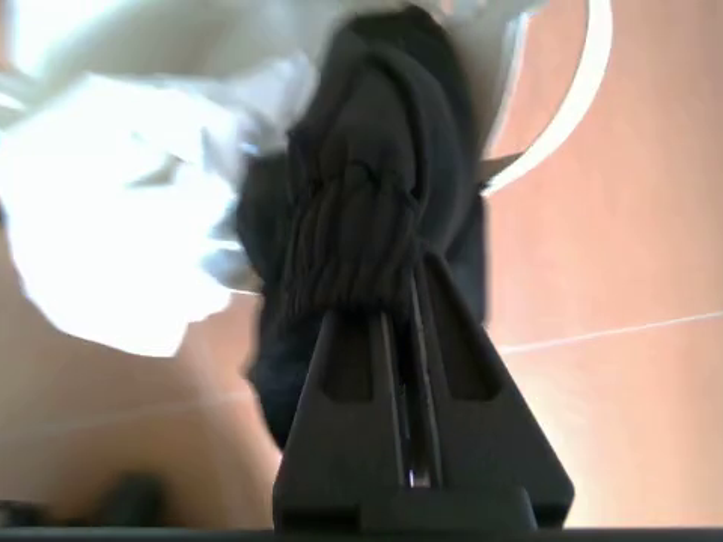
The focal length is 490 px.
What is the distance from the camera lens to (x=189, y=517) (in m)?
0.745

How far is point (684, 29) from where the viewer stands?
66.6 cm

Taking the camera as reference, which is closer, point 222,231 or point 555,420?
point 222,231

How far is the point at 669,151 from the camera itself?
0.684 meters

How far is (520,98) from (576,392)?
1.407 feet

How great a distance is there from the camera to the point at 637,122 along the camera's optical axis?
679mm

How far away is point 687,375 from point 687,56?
45.1 cm

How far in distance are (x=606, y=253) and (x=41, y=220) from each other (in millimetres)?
678

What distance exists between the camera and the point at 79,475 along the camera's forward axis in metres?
0.740

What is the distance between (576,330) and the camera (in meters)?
0.713

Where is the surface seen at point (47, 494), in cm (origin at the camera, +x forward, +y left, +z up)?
(74.4, 48.8, -34.8)

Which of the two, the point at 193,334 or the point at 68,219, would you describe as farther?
the point at 193,334

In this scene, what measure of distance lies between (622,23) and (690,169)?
0.221 m

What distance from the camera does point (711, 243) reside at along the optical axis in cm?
69.9

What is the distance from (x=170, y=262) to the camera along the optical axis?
0.372 metres

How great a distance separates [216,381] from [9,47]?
550 millimetres

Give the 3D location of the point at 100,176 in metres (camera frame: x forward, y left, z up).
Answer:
(0.365, 0.197, 0.071)

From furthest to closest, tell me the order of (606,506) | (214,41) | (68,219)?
(606,506) > (214,41) > (68,219)

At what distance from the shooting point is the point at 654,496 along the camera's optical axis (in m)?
0.744

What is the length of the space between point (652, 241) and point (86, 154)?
27.78 inches

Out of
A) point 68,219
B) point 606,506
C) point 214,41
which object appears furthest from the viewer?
point 606,506

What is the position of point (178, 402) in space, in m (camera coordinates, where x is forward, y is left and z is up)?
(0.725, 0.274, -0.198)

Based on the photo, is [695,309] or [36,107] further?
[695,309]
